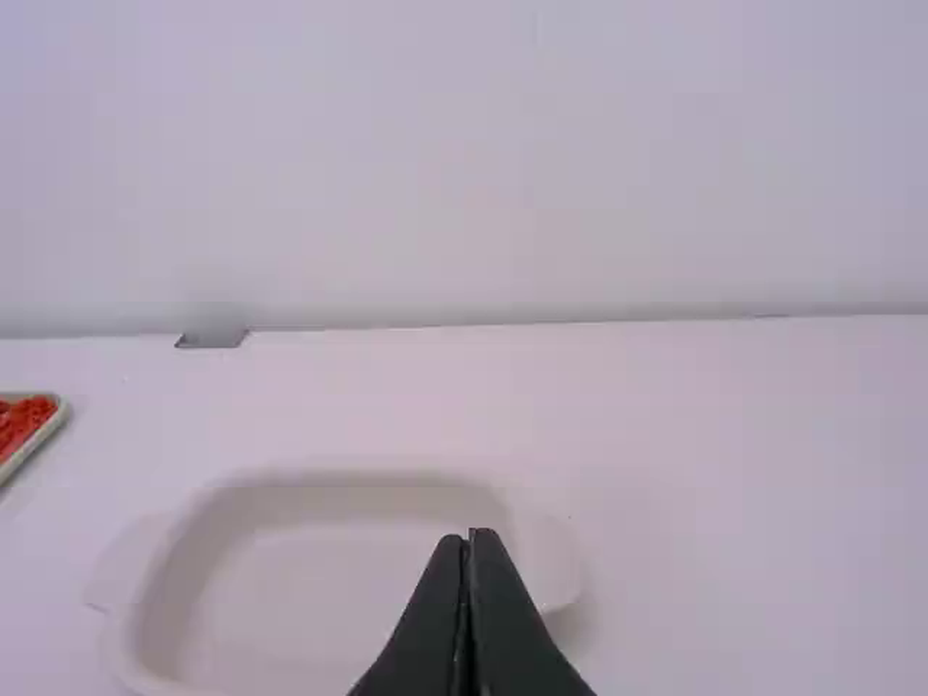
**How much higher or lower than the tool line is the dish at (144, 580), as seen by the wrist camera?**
14.5 cm down in the wrist view.

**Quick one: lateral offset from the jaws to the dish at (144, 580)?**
Should be 15.7 cm to the left.

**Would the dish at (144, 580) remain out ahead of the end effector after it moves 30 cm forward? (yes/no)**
No.

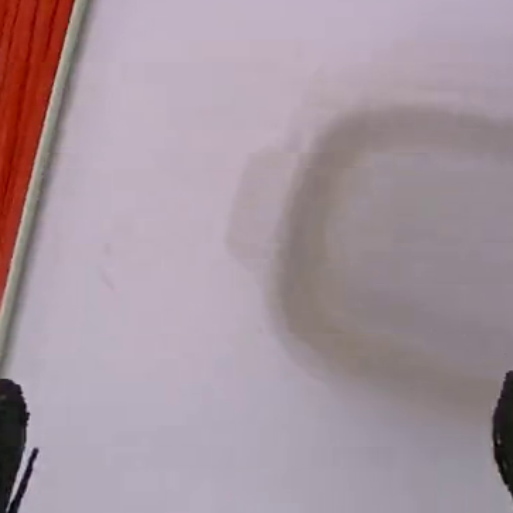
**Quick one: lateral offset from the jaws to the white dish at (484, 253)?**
Should be 11.3 cm to the right.

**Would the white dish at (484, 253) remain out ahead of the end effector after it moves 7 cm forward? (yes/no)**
Yes.

